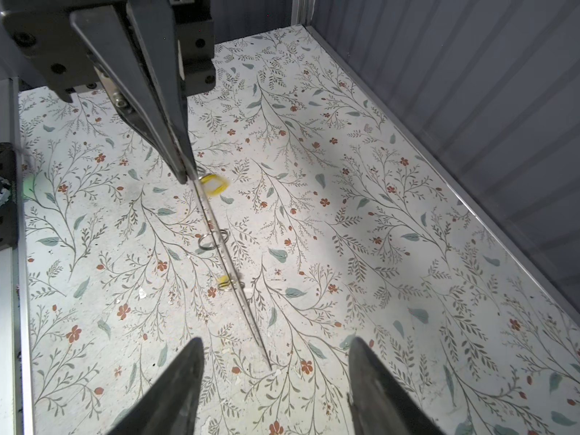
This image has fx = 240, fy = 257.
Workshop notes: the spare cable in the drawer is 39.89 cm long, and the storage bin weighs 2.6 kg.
Operator: Which way is the spot at [224, 282], left or right of the gripper jaws? Use a full sentence.
Robot: To center on the spot at [224, 282], the arm must translate left.
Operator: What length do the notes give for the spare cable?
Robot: 39.89 cm
Operator: Determine the axial distance between the fingertips and the spot at [224, 282]. Use a full sentence.
Robot: Looking down the gripper's axis, the fingertips are behind the spot at [224, 282] by 22.6 cm.
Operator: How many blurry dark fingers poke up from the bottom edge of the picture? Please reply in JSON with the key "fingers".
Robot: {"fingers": 2}
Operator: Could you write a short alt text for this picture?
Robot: A robot arm holds a thin stick over a surface with a leafy floral pattern.
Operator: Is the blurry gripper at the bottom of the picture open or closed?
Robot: The gripper at the bottom is open.
